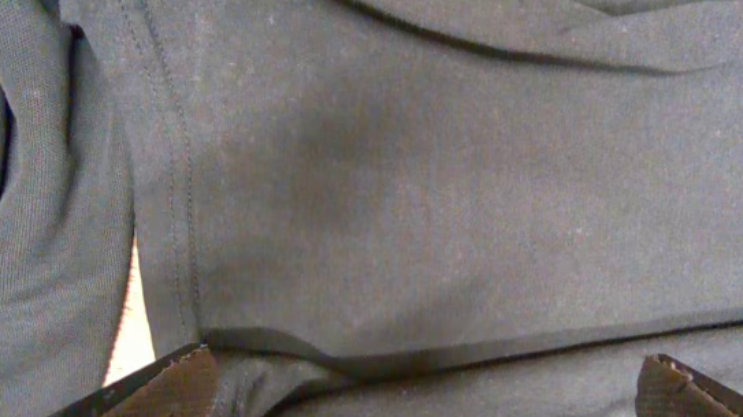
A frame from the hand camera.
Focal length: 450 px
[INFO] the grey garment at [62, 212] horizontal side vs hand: Left.
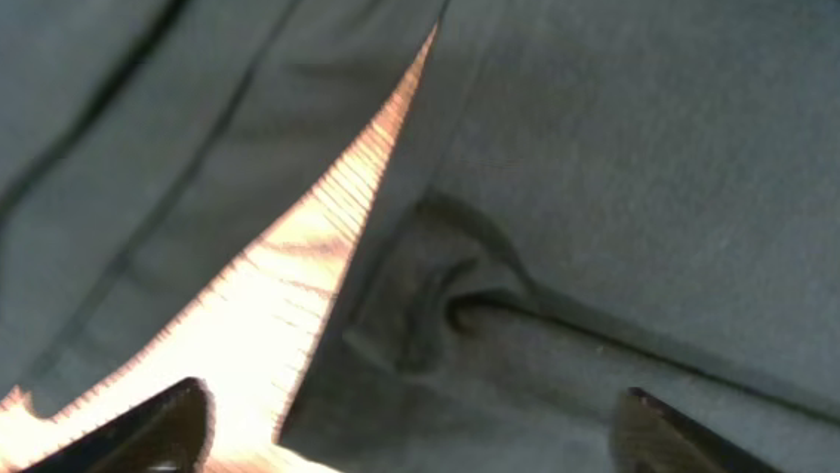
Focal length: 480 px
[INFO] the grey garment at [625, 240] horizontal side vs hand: Right.
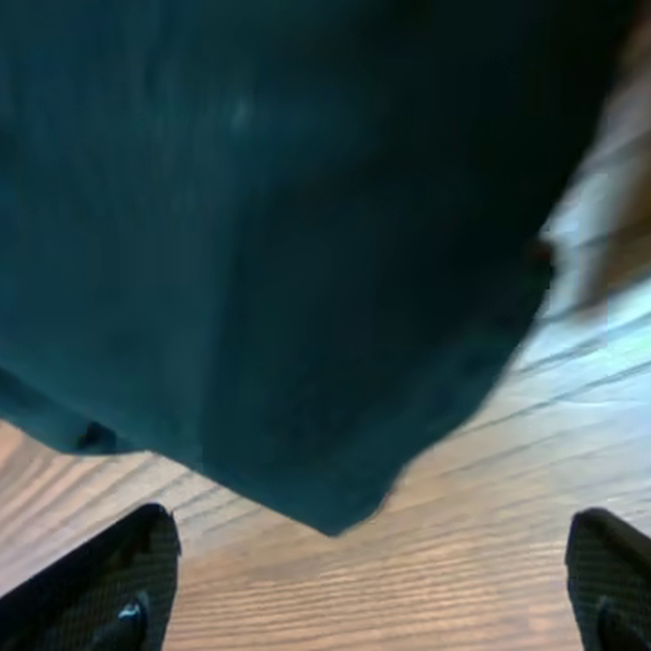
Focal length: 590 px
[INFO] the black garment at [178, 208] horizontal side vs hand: Left.
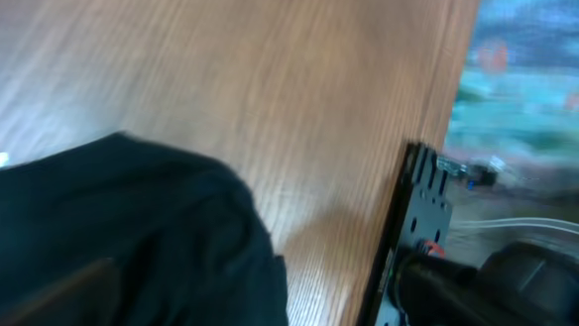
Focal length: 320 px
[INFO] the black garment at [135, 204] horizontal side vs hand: Left.
